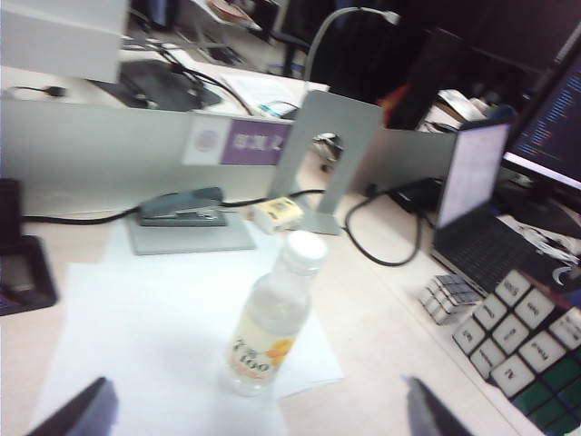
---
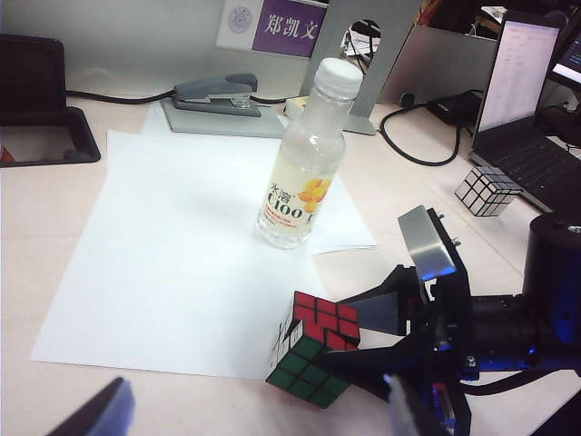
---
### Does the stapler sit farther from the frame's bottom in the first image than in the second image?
No

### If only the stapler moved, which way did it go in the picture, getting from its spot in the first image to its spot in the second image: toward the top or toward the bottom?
Toward the top

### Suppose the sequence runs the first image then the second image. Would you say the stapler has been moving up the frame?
Yes

